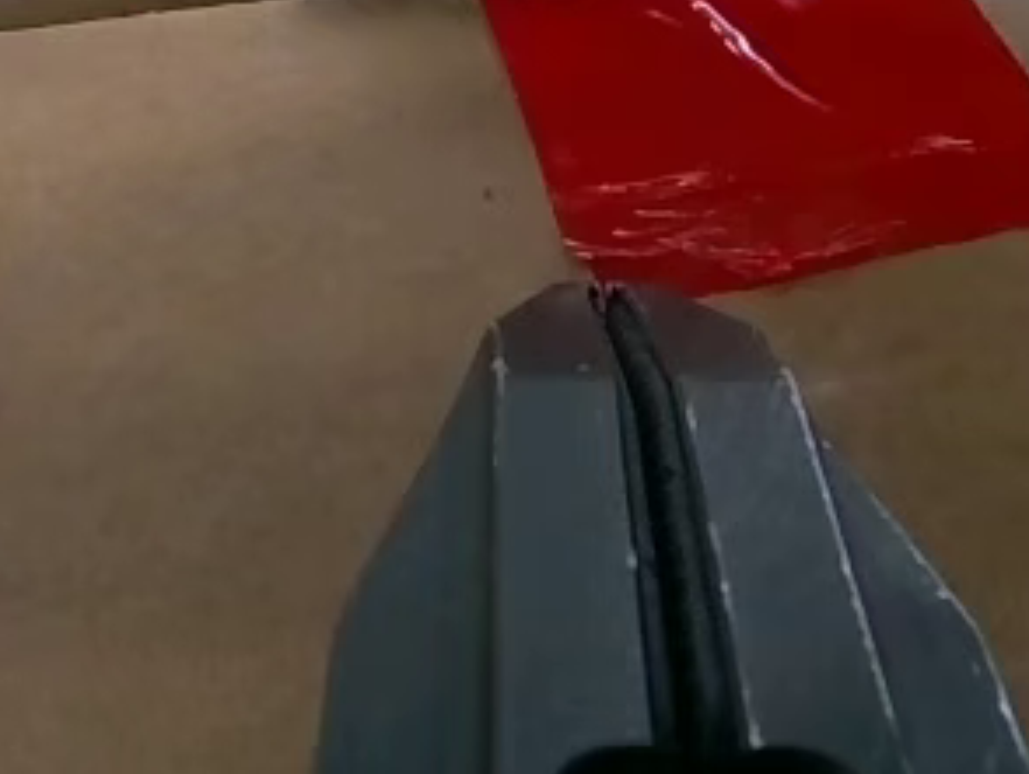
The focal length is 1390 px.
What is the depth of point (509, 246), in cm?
11.5
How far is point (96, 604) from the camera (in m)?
0.095
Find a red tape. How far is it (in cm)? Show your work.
Location: (768, 92)
Endpoints: (533, 136), (995, 37)
Apparent size = sqrt((995 - 533)^2 + (136 - 37)^2) = 472 px
True size: about 4.6 cm
Distance = focal length * true size / apparent size = 1390 * 4.6 / 472 = 13.5 cm
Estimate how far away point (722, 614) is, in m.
0.061
